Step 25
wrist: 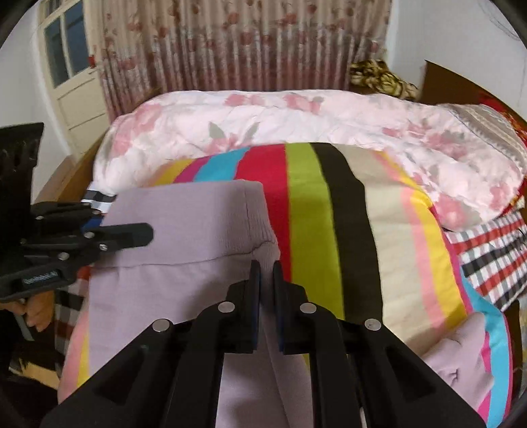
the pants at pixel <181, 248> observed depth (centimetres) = 13.8
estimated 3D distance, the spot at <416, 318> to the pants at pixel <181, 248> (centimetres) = 22.5
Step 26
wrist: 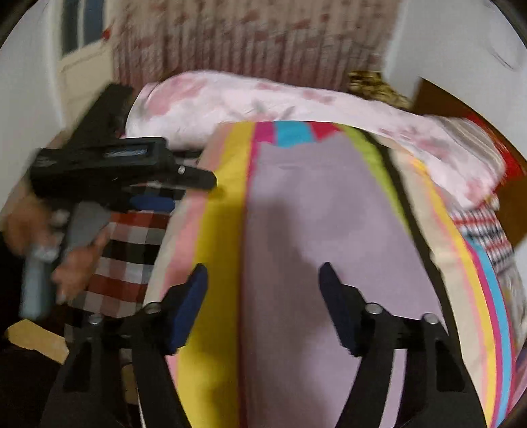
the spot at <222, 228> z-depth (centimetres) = 20.8
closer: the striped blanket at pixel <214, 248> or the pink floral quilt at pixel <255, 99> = striped blanket
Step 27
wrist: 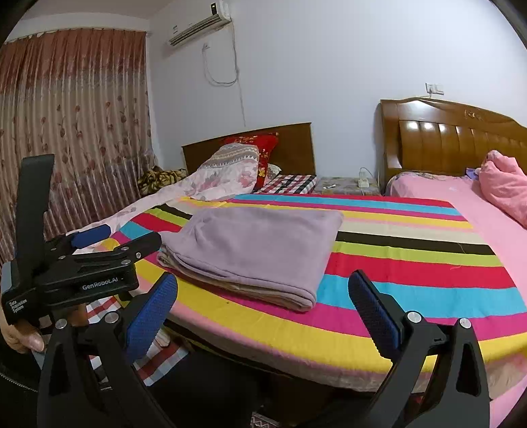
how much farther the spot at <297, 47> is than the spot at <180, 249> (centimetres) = 104.0
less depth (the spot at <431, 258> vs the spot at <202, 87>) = spot at <431, 258>
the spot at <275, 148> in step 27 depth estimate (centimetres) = 181.7
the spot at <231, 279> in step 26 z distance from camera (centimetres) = 17.5
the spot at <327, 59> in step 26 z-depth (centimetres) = 142.9
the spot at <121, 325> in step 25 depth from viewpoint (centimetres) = 11.3
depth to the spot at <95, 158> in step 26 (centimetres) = 9.8
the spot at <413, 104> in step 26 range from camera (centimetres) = 132.4
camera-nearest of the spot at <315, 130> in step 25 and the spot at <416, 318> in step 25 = spot at <416, 318> in step 25
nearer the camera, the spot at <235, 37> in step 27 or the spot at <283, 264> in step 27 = spot at <283, 264> in step 27
